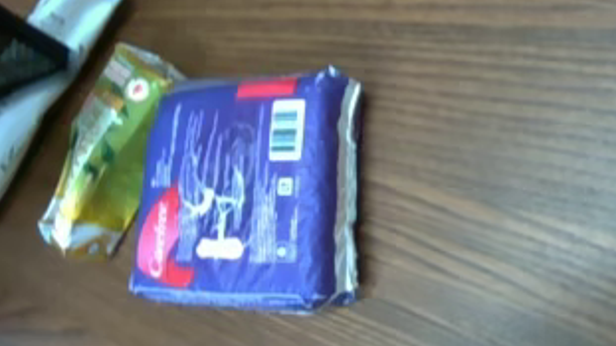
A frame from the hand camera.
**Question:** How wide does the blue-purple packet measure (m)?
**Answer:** about 0.123 m

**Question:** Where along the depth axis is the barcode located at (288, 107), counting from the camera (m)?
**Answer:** about 0.344 m

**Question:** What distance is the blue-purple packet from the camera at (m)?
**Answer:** about 0.343 m

